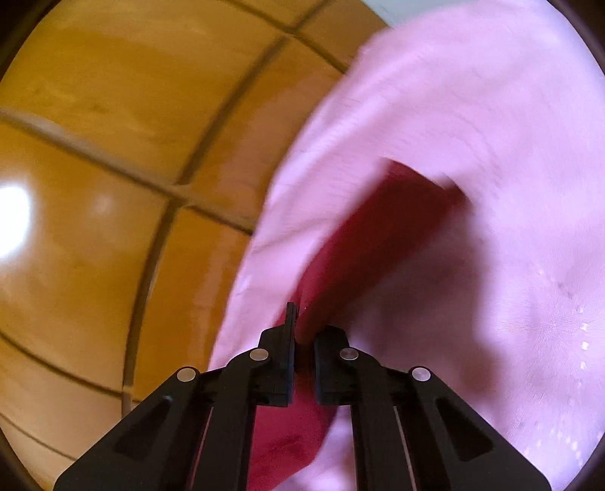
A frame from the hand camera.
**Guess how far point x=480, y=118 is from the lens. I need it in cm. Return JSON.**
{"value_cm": 12.3}

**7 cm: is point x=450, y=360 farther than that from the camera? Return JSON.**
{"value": true}

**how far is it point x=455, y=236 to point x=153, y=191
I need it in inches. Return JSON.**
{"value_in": 13.2}

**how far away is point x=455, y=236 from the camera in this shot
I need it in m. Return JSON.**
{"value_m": 0.119}

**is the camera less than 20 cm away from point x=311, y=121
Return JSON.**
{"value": false}

